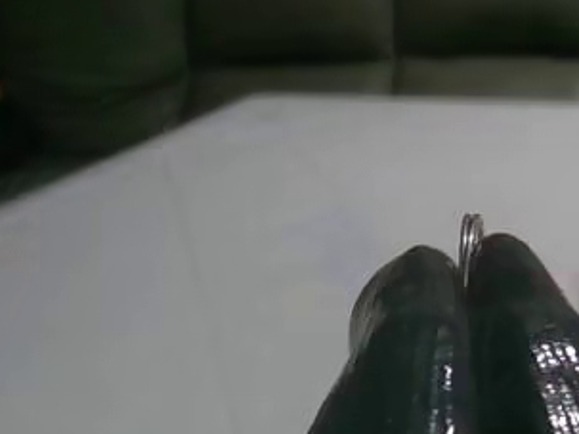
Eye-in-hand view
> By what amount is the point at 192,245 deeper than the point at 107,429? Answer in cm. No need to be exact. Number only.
17
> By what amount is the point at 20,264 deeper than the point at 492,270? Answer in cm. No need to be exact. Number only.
39
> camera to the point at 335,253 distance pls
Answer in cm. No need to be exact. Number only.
44
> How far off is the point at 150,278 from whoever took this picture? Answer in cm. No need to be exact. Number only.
44
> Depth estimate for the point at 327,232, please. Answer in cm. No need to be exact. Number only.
47
